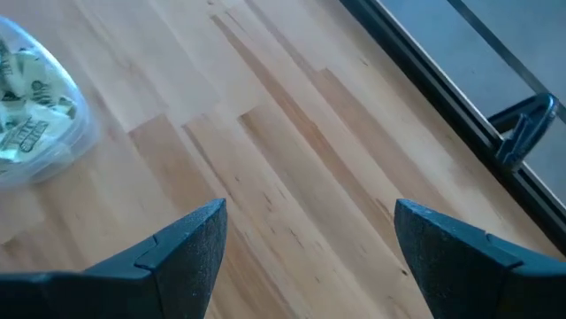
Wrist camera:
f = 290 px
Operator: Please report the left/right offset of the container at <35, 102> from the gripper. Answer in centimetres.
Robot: 20.4 cm left
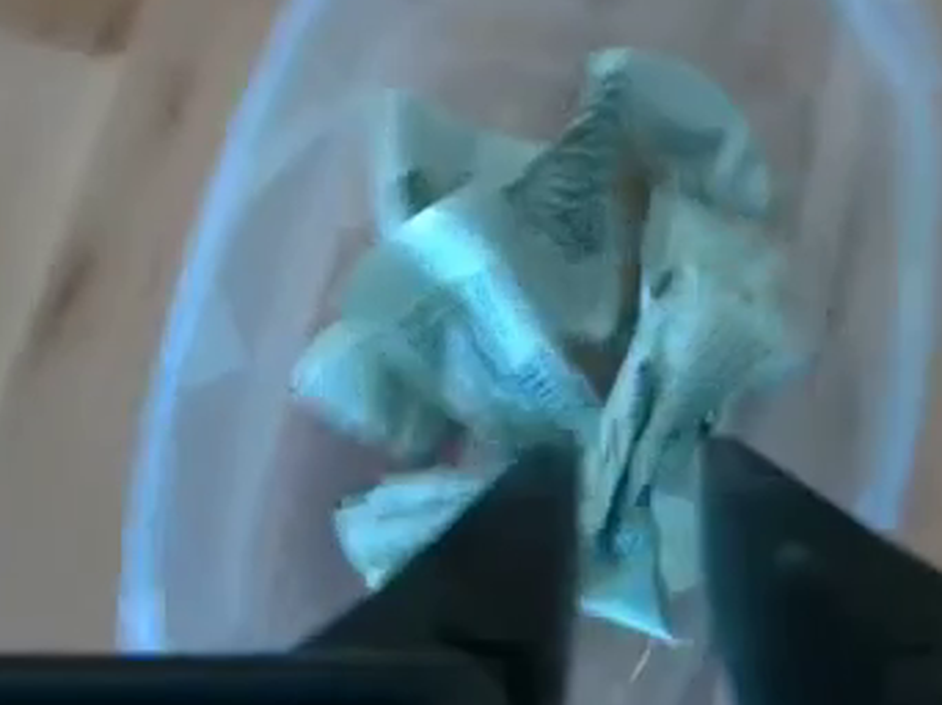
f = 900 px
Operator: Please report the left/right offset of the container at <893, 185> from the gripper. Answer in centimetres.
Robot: 5.8 cm right
